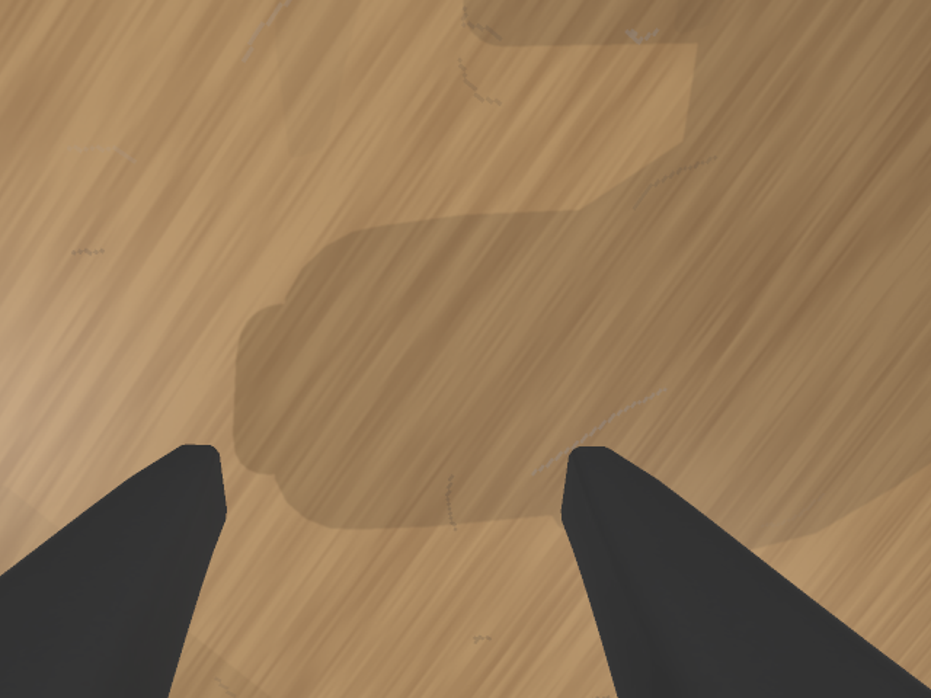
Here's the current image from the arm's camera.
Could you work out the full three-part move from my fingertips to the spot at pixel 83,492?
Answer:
5.8 cm left, 1.6 cm down, 1.7 cm forward
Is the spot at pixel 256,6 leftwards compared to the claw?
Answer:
Yes
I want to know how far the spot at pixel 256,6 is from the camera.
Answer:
Approximately 11.8 cm
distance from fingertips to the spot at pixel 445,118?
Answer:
Approximately 6.6 cm
